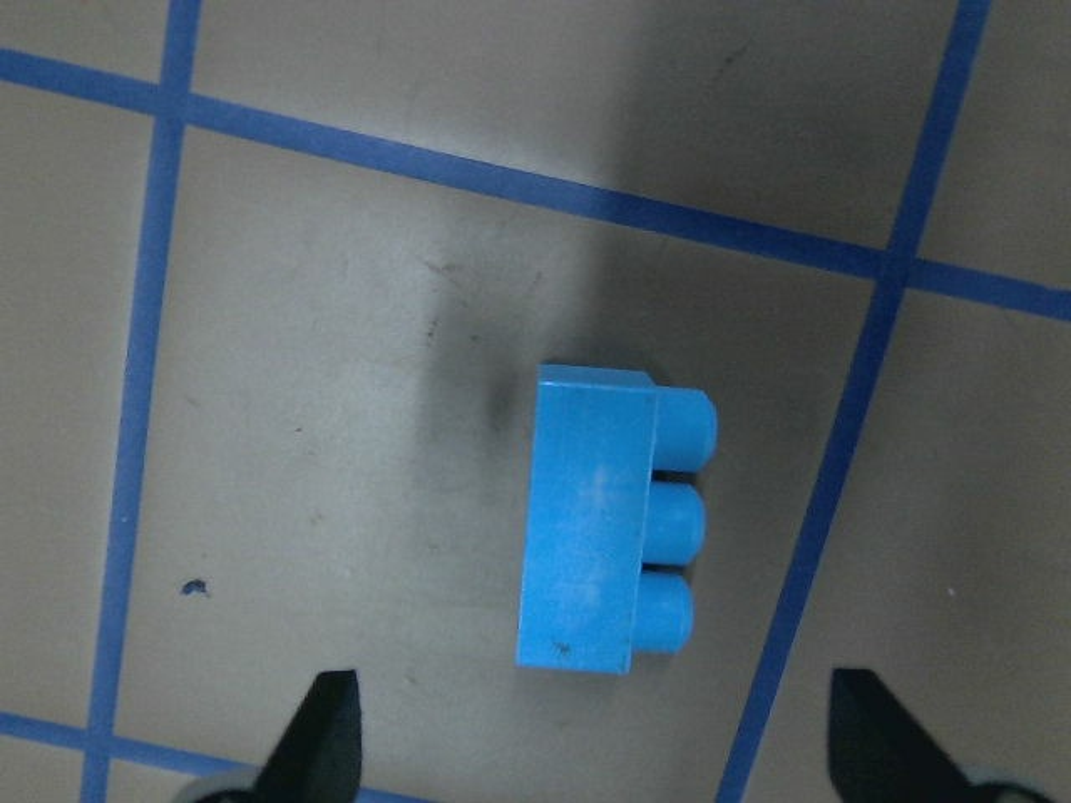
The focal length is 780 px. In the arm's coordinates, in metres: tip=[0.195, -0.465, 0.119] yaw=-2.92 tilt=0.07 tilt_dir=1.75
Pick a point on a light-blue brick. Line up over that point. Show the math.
Light-blue brick: pixel (611, 519)
Going straight down, the gripper lands at: (582, 540)
Error right in the image ≈ 0.010 m
Error up in the image ≈ 0.007 m
Image right, in the arm's axes = (cos(yaw), sin(yaw)) = (cos(-2.92), sin(-2.92)) = (-0.976, -0.220)
Image up, in the arm's axes = (-sin(yaw), cos(yaw)) = (0.220, -0.976)
Move = error right × image right + error up × image up = 0.010 × (-0.976, -0.220) + 0.007 × (0.220, -0.976) = (-0.008, -0.009) m
Target = tip + move = (0.195, -0.465) + (-0.008, -0.009) = (0.187, -0.474) m
Distance to move = √((-0.008)² + (-0.009)²) = 0.012 m
Lined up to begin with (within 0.02 m)? 0.012 < 0.02, so yes
